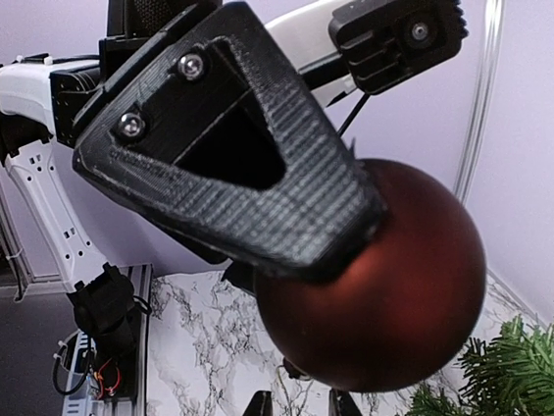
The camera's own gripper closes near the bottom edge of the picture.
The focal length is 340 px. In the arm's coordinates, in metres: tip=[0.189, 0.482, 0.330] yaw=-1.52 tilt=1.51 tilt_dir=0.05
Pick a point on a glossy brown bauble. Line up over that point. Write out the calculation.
Glossy brown bauble: at (378, 329)
Where the gripper would land: (301, 403)
Gap right in the picture ≈ 0.009 m
Gap up in the picture ≈ -0.020 m (measured in the arm's xy plane; from this camera angle, the point appears above the landing spot)
Picture right, in the arm's axes = (cos(yaw), sin(yaw)) = (cos(-1.52), sin(-1.52)) = (0.051, -0.999)
Picture up, in the arm's axes = (-sin(yaw), cos(yaw)) = (0.999, 0.051)
Move = gap right · picture right + gap up · picture up = 0.009 · (0.051, -0.999) + (-0.020) · (0.999, 0.051) = (-0.020, -0.010) m
Goal = tip + move = (0.189, 0.482) + (-0.020, -0.010) = (0.169, 0.472) m
Length of the move = √((-0.020)² + (-0.010)²) = 0.022 m
Lined up to begin with (within 0.02 m)? 0.022 ≥ 0.02, so no
